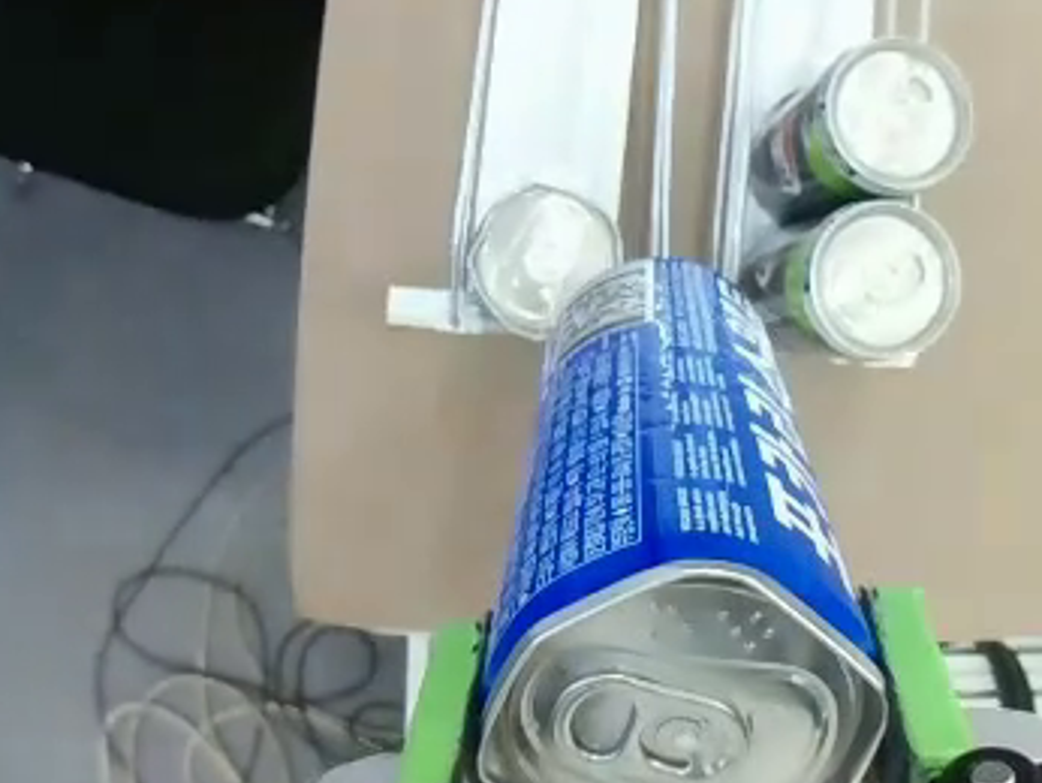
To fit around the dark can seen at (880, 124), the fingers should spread 49mm.
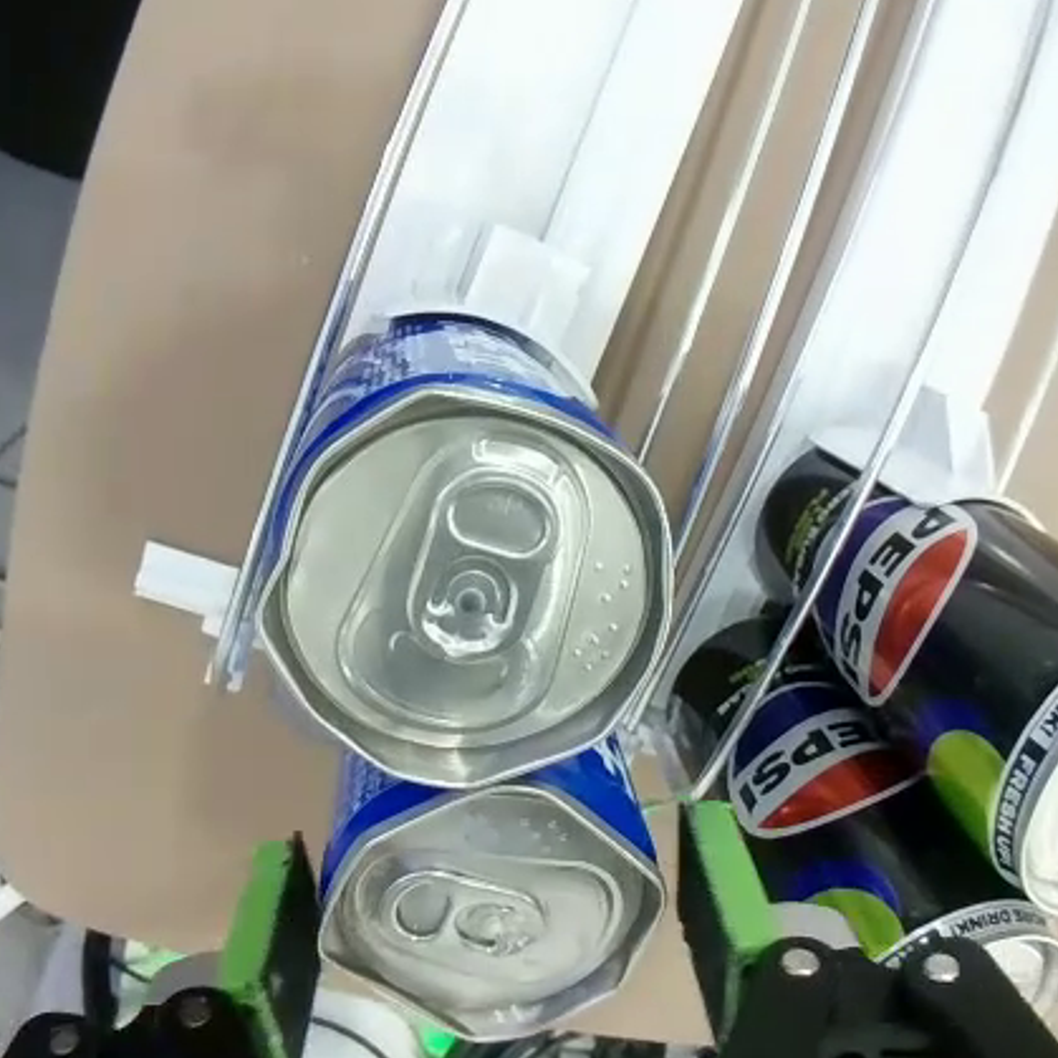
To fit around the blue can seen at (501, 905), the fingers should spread 49mm.
